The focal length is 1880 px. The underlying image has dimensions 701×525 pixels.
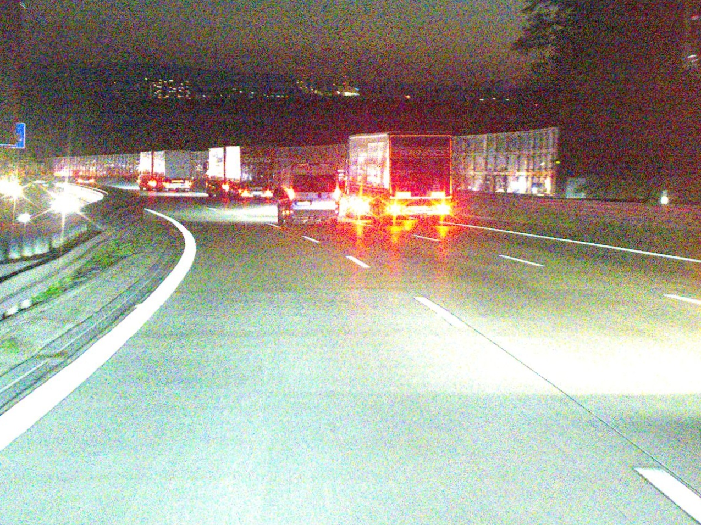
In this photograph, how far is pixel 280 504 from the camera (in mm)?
9487

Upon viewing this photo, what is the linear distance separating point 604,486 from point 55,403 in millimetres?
5374

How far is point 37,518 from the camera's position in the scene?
9035 millimetres

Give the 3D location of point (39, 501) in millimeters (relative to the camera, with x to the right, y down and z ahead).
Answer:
(-1580, 1208, 9586)

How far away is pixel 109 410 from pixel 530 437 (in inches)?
130

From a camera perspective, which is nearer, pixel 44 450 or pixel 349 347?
pixel 44 450

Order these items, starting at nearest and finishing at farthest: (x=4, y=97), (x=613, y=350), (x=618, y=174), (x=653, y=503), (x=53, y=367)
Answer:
(x=653, y=503) → (x=53, y=367) → (x=613, y=350) → (x=4, y=97) → (x=618, y=174)

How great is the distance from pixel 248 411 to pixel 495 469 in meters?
3.34

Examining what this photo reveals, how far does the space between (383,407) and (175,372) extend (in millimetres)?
3215

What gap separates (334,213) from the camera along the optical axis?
237 ft

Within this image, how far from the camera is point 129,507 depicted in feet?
30.8

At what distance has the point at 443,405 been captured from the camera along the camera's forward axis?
13989 millimetres

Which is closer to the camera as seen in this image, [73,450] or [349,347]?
[73,450]

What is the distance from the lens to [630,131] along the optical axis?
76477 millimetres

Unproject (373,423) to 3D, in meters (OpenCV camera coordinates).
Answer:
(0.15, 1.09, 12.92)

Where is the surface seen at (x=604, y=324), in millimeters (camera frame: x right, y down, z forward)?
(3023, 739, 22471)

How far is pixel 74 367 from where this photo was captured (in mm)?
17275

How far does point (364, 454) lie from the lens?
37.0ft

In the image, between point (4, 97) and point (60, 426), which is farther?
point (4, 97)

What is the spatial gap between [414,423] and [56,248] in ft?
43.6

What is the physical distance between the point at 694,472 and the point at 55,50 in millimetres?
13554

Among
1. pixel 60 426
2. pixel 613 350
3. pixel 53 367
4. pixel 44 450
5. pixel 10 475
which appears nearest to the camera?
pixel 10 475

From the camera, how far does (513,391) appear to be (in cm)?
1499
